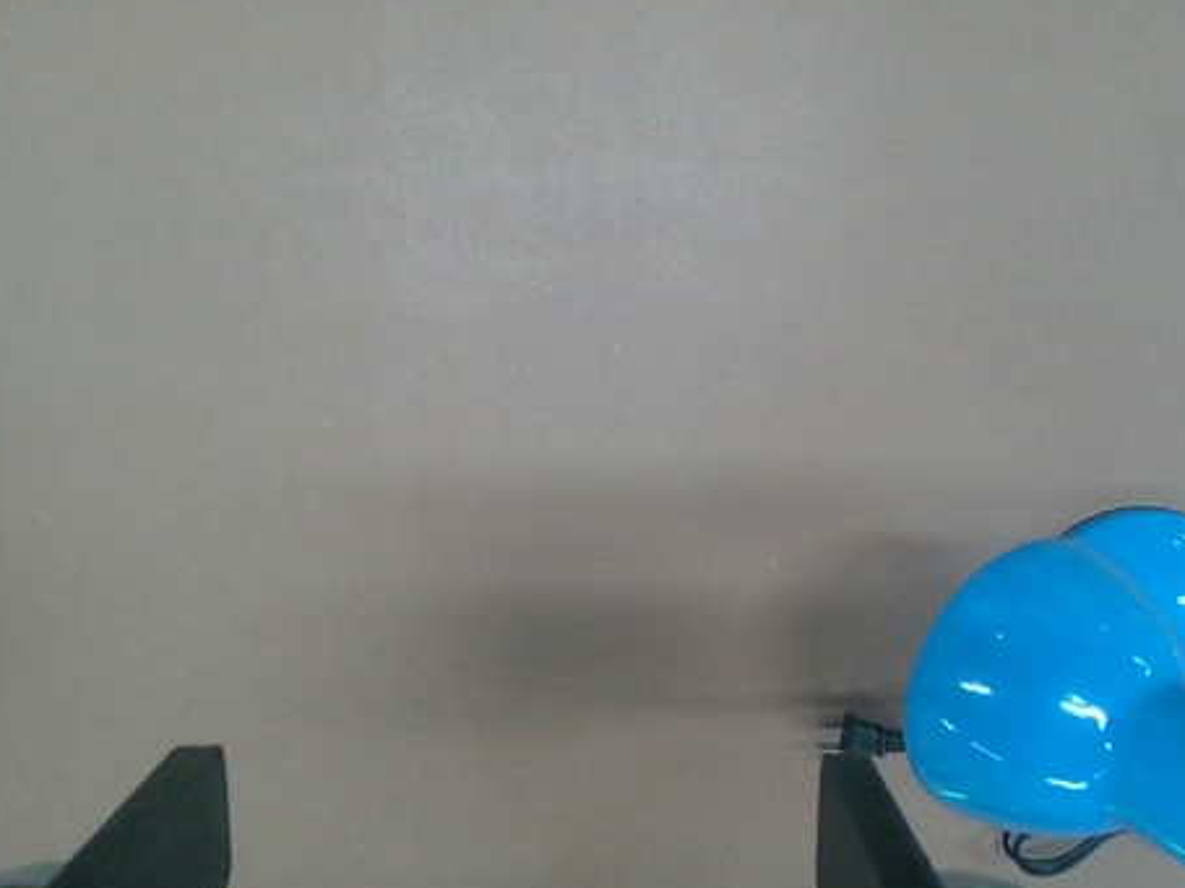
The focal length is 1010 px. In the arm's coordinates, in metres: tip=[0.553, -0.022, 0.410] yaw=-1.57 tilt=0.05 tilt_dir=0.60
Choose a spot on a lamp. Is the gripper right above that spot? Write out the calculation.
Lamp: pixel (1129, 709)
Where the gripper would land: (595, 460)
Offset right in the picture ≈ 0.186 m
Offset up in the picture ≈ -0.058 m
Picture right, in the arm's axes = (cos(yaw), sin(yaw)) = (cos(-1.57), sin(-1.57)) = (0.001, -1.000)
Picture up, in the arm's axes = (-sin(yaw), cos(yaw)) = (1.000, 0.001)
Move = offset right × picture right + offset up × picture up = 0.186 × (0.001, -1.000) + (-0.058) × (1.000, 0.001) = (-0.058, -0.186) m
Target = tip + move = (0.553, -0.022) + (-0.058, -0.186) = (0.495, -0.208) m
Length of the move = √((-0.058)² + (-0.186)²) = 0.195 m
Lined up (within 0.02 m)? 0.195 ≥ 0.02, so no
